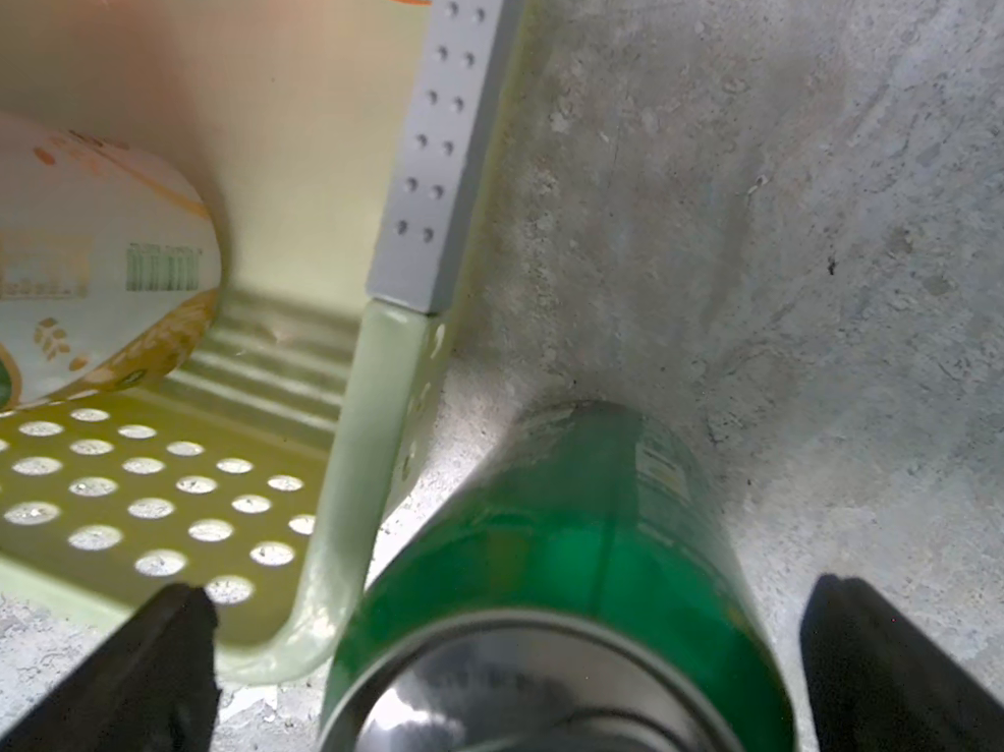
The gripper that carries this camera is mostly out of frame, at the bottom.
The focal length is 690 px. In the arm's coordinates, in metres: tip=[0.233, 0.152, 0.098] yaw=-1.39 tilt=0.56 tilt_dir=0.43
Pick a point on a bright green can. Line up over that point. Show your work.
Bright green can: pixel (566, 533)
Going straight down, the gripper lands at: (533, 729)
Offset right in the image ≈ 0.005 m
Offset up in the image ≈ 0.027 m
Image right, in the arm's axes = (cos(yaw), sin(yaw)) = (cos(-1.39), sin(-1.39)) = (0.180, -0.984)
Image up, in the arm's axes = (-sin(yaw), cos(yaw)) = (0.984, 0.180)
Move = offset right × image right + offset up × image up = 0.005 × (0.180, -0.984) + 0.027 × (0.984, 0.180) = (0.027, 0.000) m
Target = tip + move = (0.233, 0.152) + (0.027, 0.000) = (0.260, 0.152) m
Distance to move = √(0.027² + 0.000²) = 0.027 m
Lined up to begin with (within 0.02 m)? 0.027 ≥ 0.02, so no
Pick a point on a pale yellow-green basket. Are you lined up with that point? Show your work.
Pale yellow-green basket: pixel (461, 97)
Going straight down, the gripper lands at: (533, 729)
Offset right in the image ≈ -0.013 m
Offset up in the image ≈ 0.089 m
Image right, in the arm's axes = (cos(yaw), sin(yaw)) = (cos(-1.39), sin(-1.39)) = (0.180, -0.984)
Image up, in the arm's axes = (-sin(yaw), cos(yaw)) = (0.984, 0.180)
Move = offset right × image right + offset up × image up = -0.013 × (0.180, -0.984) + 0.089 × (0.984, 0.180) = (0.085, 0.029) m
Target = tip + move = (0.233, 0.152) + (0.085, 0.029) = (0.318, 0.181) m
Distance to move = √(0.085² + 0.029²) = 0.090 m
Lined up (within 0.02 m)? 0.090 ≥ 0.02, so no
